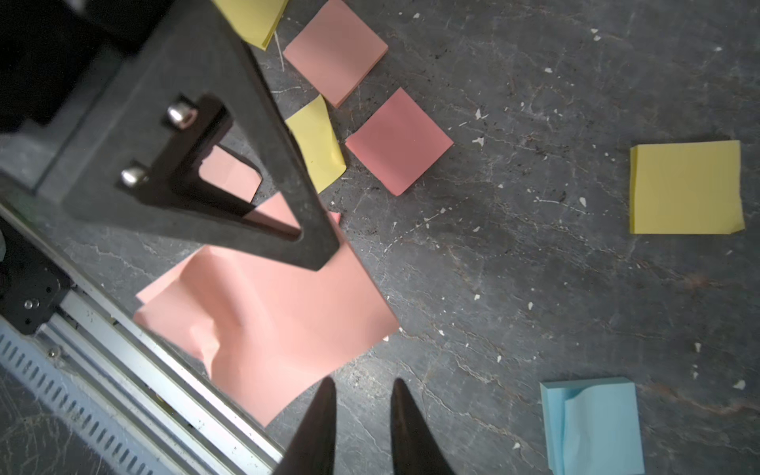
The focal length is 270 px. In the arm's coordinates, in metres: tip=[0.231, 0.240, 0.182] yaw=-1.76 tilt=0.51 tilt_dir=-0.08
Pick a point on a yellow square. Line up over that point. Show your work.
Yellow square: pixel (310, 124)
Spot straight below the gripper: (377, 300)
Error right in the image ≈ -0.070 m
Error up in the image ≈ 0.166 m
Image right, in the arm's axes = (cos(yaw), sin(yaw)) = (cos(-1.76), sin(-1.76)) = (-0.188, -0.982)
Image up, in the arm's axes = (-sin(yaw), cos(yaw)) = (0.982, -0.188)
Move = error right · image right + error up · image up = -0.070 · (-0.188, -0.982) + 0.166 · (0.982, -0.188) = (0.176, 0.038) m
New position = tip + move = (0.231, 0.240) + (0.176, 0.038) = (0.407, 0.278) m
Distance to move = √(0.176² + 0.038²) = 0.180 m
Lined up to begin with (within 0.02 m)? 0.180 ≥ 0.02, so no
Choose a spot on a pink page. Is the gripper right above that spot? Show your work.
Pink page: pixel (399, 142)
Spot straight below the gripper: (377, 300)
Error right in the image ≈ 0.021 m
Error up in the image ≈ 0.148 m
Image right, in the arm's axes = (cos(yaw), sin(yaw)) = (cos(-1.76), sin(-1.76)) = (-0.188, -0.982)
Image up, in the arm's axes = (-sin(yaw), cos(yaw)) = (0.982, -0.188)
Move = error right · image right + error up · image up = 0.021 · (-0.188, -0.982) + 0.148 · (0.982, -0.188) = (0.141, -0.048) m
New position = tip + move = (0.231, 0.240) + (0.141, -0.048) = (0.372, 0.192) m
Distance to move = √(0.141² + (-0.048)²) = 0.149 m
Lined up (within 0.02 m)? 0.149 ≥ 0.02, so no
